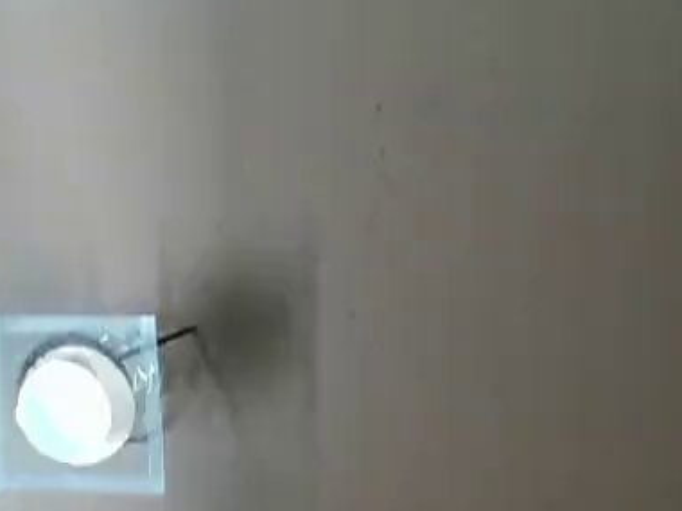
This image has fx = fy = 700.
Input: width of the off-white round disc? No need to be exact. Spell it out.
Output: Three inches.
Input: Can you tell how far the off-white round disc is from the camera? No need to be exact. Spell it out.
Output: Eighteen inches.
